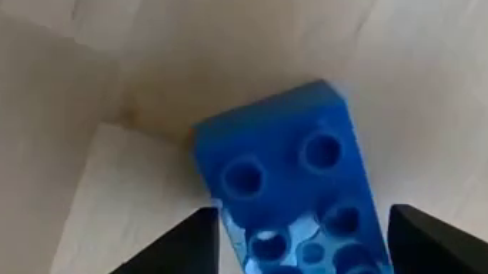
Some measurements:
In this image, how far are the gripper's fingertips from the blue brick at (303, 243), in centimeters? 0.4 cm
